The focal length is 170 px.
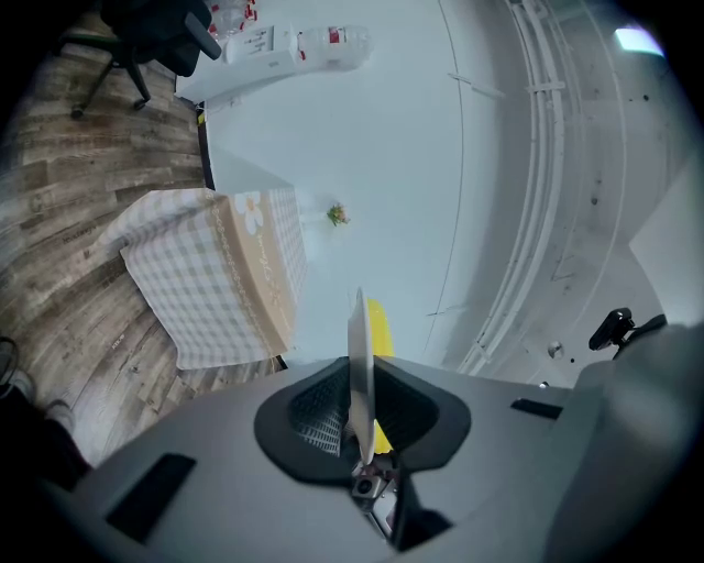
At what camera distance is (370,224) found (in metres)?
1.117

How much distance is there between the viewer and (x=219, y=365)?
536mm

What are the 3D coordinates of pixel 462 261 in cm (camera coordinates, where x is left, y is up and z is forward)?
(-90.4, 12.4, 123.0)

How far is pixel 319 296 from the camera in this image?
4.304 ft

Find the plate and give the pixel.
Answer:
[358, 353]

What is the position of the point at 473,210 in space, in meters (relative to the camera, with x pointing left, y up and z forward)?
(-0.928, 0.509, 1.071)

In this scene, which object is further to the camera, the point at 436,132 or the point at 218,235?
the point at 436,132

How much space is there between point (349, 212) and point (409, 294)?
0.808 metres

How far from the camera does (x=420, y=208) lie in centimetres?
107.3

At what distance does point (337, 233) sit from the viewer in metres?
1.136

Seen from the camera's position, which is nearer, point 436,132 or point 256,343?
point 256,343

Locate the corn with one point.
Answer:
[380,329]

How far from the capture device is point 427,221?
1.112 metres

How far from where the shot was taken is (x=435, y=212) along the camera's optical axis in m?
1.084

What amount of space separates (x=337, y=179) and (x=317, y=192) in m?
0.157

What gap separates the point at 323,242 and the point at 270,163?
2.198 ft

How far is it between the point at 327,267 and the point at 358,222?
1.314 ft

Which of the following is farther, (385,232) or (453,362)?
(453,362)

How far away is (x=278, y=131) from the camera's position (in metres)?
0.826
